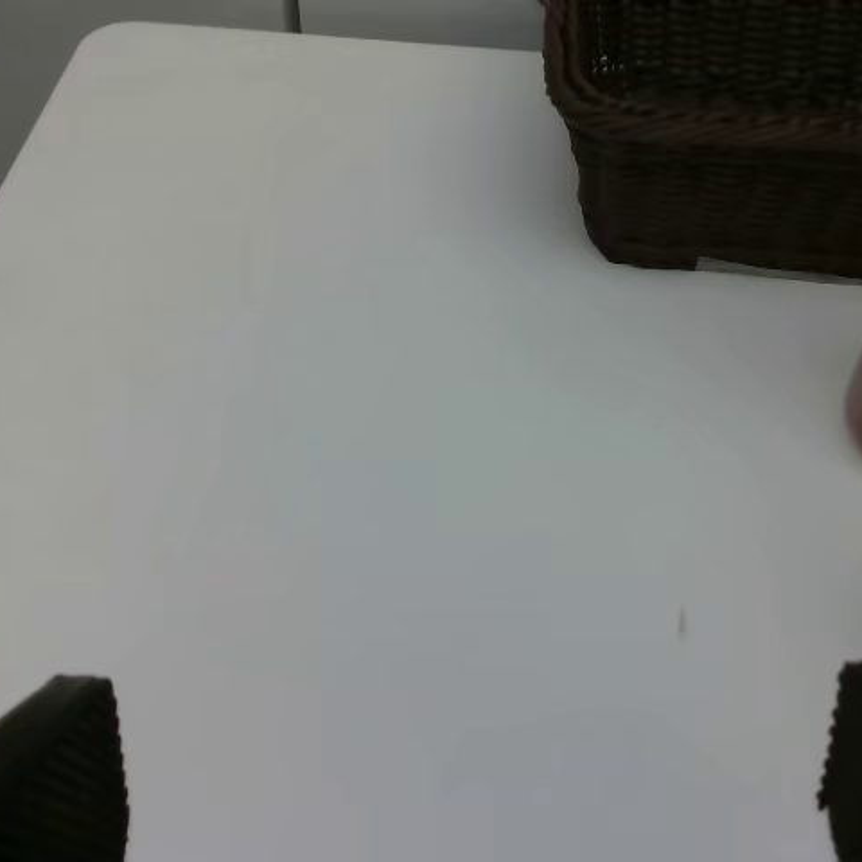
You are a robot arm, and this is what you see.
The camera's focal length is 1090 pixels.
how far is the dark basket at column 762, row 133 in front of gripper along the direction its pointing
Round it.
About 14 inches, forward only.
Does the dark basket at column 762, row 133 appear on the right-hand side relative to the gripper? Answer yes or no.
Yes
